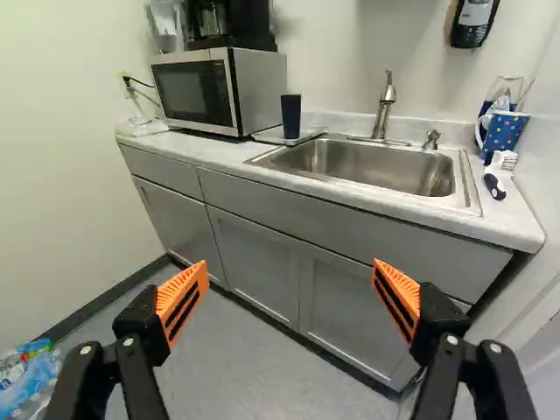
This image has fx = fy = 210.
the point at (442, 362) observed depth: 94 millimetres
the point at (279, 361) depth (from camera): 978 millimetres
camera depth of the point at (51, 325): 1035 millimetres
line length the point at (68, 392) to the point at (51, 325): 1555 millimetres
